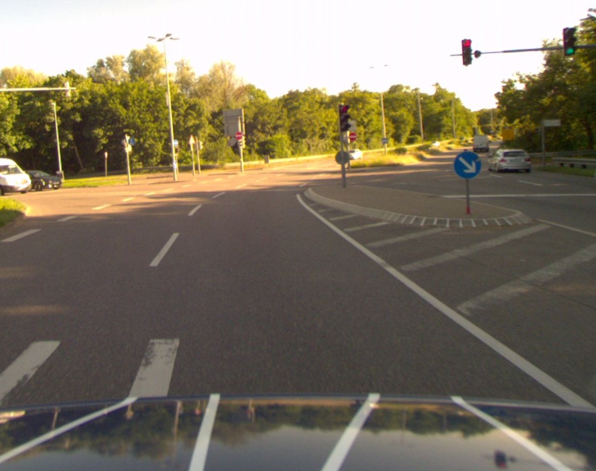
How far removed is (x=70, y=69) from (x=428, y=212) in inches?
2120

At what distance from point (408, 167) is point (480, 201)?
24301 mm

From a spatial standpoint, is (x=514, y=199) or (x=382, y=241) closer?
(x=382, y=241)

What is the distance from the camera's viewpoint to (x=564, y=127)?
41.1m

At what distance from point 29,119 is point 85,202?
4032 centimetres

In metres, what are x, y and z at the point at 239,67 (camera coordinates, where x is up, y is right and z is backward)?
(28.14, -10.10, -75.67)

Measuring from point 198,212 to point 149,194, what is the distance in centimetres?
857

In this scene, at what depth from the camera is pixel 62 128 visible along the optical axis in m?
48.9

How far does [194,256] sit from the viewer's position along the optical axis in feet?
25.9

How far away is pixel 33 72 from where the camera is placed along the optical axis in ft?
214

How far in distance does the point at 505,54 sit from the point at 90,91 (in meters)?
47.3

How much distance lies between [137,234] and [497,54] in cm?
1797

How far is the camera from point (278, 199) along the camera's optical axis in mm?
18018

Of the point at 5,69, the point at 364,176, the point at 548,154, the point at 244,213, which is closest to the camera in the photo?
the point at 244,213

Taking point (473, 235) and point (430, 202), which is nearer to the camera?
point (473, 235)

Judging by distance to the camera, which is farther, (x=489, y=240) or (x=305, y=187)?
(x=305, y=187)

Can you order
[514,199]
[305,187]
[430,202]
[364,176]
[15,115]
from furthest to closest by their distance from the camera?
[15,115], [364,176], [305,187], [514,199], [430,202]

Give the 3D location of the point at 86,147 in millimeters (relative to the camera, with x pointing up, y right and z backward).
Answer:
(10835, -26937, -54967)

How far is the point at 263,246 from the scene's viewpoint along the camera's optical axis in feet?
29.6

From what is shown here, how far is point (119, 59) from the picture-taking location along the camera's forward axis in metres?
66.0

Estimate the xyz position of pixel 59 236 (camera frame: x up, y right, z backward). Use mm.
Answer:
(-83, -5228, -9659)

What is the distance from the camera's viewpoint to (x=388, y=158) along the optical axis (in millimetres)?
43788

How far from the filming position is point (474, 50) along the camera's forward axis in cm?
2081
